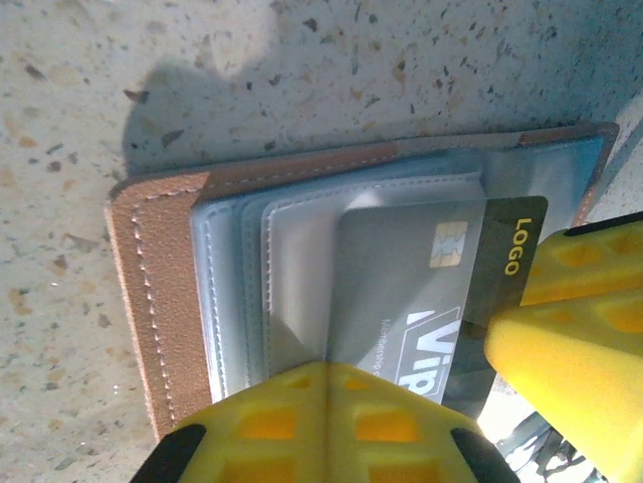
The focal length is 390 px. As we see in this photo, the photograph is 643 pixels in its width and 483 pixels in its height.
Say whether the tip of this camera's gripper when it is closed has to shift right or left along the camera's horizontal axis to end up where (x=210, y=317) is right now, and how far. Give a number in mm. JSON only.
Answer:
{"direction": "left", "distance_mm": 21}

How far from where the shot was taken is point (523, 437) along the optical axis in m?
0.293

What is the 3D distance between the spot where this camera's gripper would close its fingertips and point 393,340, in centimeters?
1.9

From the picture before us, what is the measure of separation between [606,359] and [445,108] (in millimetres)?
64

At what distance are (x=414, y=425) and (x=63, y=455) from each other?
0.068 metres

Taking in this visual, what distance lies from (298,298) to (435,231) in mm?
33

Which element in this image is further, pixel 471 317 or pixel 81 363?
pixel 471 317

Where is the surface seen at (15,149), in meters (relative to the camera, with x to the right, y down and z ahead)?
(-0.041, -0.012, 0.051)

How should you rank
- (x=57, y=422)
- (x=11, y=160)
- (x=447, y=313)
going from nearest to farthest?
(x=11, y=160) → (x=57, y=422) → (x=447, y=313)

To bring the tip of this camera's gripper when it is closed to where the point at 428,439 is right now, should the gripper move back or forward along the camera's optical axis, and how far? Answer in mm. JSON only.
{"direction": "back", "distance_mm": 33}

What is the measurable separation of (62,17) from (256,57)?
0.027m

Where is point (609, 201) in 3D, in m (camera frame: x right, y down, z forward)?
(0.134, -0.018, 0.180)

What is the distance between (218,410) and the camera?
6.8 cm

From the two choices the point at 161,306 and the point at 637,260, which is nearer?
the point at 161,306

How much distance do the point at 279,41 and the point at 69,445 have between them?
8.5 centimetres

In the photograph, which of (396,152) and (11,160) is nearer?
(11,160)

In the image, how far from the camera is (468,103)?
0.097m

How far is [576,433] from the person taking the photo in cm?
8.5

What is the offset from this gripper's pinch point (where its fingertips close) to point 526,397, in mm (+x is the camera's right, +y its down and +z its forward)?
(48, 4, 0)

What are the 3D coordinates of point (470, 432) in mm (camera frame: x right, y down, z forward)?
(23, 30, 61)

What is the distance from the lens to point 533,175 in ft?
0.362

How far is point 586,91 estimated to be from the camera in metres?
0.126

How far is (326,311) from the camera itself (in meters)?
0.082

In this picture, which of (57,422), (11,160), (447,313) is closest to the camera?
(11,160)

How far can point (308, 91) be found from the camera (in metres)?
0.071

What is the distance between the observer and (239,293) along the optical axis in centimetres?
7.0
